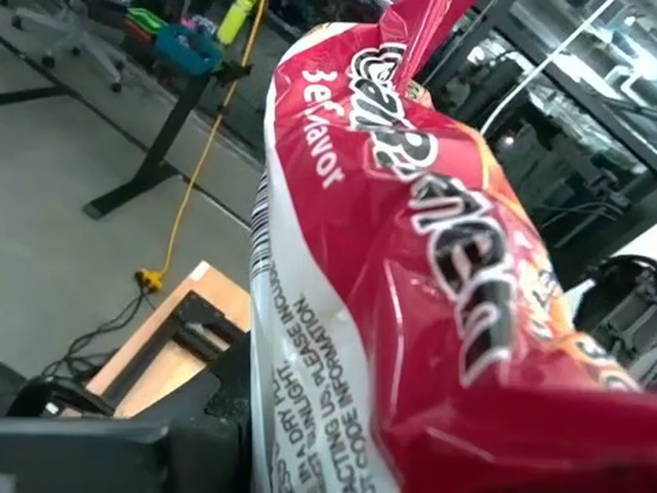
Which one's further back, the spot at pixel (49, 86) or the spot at pixel (70, 326)?
Answer:
the spot at pixel (49, 86)
Hey, which is nearer the camera, the spot at pixel (112, 82) or the spot at pixel (185, 70)?
Answer:
the spot at pixel (185, 70)
I need to know if the spot at pixel (140, 104) is closer than 670 cm to the camera. (yes/no)
Answer:
yes
how far away is the spot at pixel (381, 143) from the camera in this shot
(in centimetres)
Answer:
8 cm
depth of the spot at pixel (489, 196)
(in centimetres)
Answer:
7 cm
